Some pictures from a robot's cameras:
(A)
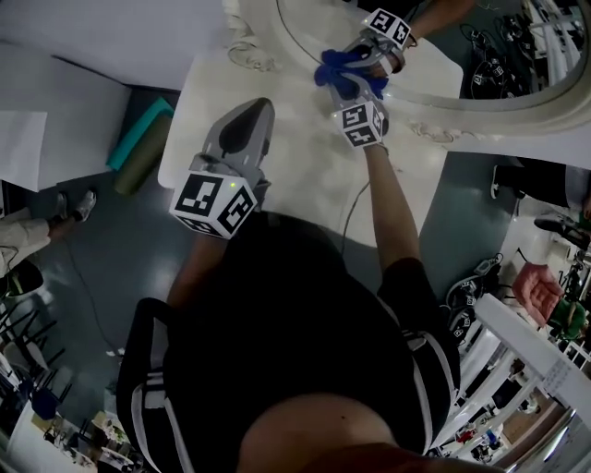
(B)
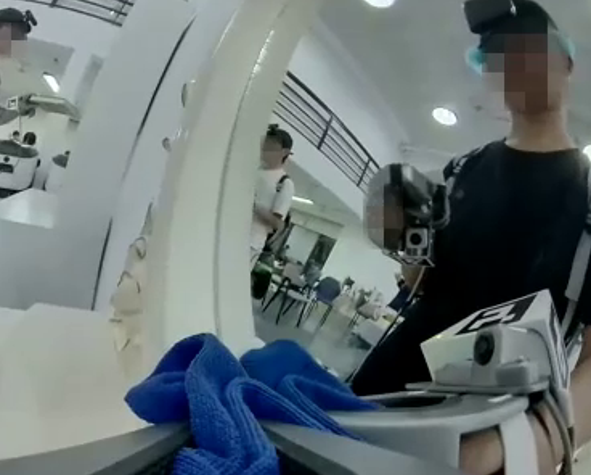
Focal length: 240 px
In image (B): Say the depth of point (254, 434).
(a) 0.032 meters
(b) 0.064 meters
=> b
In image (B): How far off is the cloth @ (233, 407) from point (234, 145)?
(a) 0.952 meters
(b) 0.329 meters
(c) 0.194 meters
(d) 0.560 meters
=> c
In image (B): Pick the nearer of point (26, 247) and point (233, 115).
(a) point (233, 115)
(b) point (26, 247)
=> a
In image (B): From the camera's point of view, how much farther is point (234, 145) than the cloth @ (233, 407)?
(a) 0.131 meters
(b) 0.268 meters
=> a
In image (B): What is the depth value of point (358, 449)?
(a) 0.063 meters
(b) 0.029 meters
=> a
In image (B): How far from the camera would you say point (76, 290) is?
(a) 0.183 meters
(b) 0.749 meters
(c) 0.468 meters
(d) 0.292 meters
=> b
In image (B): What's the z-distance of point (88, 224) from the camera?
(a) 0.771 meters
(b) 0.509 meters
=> a
